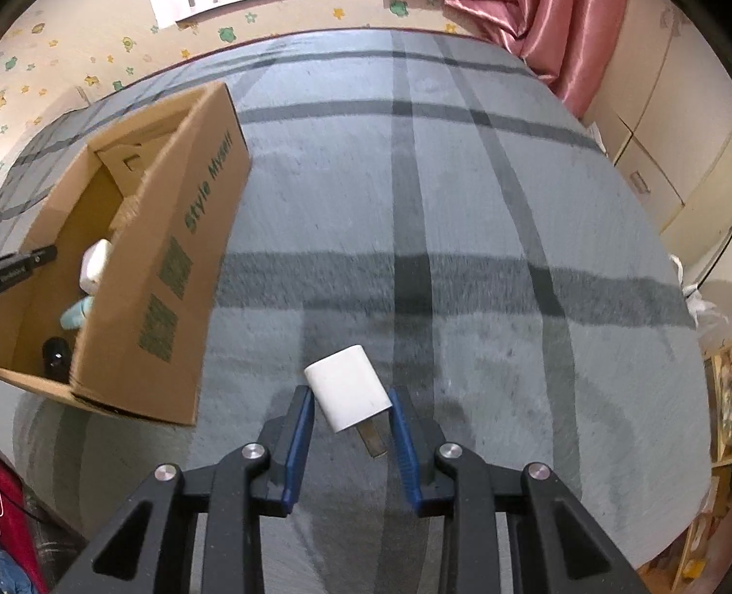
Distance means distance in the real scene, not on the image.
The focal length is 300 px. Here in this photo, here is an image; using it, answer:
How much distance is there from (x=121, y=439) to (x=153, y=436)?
38 mm

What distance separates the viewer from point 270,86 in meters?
0.43

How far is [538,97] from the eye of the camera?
1.371 ft

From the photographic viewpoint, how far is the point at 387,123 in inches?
13.48

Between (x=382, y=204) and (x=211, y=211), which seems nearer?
(x=211, y=211)

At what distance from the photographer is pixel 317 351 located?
7.87 inches

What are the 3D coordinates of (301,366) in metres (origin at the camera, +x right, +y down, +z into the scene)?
(-0.043, 0.047, 0.194)

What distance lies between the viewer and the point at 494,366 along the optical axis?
19.0cm

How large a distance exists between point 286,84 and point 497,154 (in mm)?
392

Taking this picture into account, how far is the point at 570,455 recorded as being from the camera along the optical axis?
15.3 cm

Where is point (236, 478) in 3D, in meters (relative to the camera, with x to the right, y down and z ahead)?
(-0.032, 0.045, 0.060)

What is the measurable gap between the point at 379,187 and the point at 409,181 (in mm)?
31

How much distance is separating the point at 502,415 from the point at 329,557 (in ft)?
0.48

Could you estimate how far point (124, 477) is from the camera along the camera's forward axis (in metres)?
0.14

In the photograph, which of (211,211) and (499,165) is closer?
(211,211)

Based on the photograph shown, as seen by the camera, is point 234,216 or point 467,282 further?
point 234,216

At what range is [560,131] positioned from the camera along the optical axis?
1.163ft

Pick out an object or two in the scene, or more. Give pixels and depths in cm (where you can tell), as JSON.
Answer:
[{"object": "pink curtain", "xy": [542, 34]}, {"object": "open cardboard box", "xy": [163, 272], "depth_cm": 15.5}, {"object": "white charger plug", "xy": [345, 386], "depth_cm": 11.7}, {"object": "grey plaid bed cover", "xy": [479, 224], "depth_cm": 25.3}]
